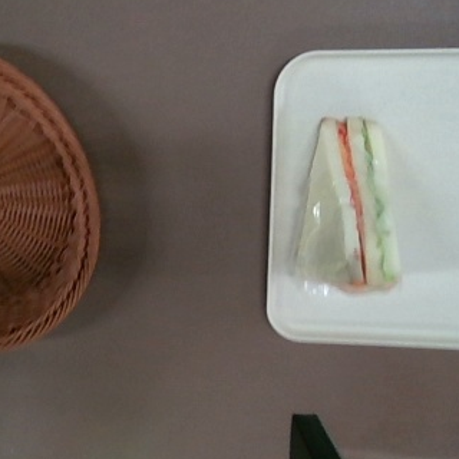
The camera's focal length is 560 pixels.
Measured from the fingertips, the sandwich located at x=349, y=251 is 12.4 in away.
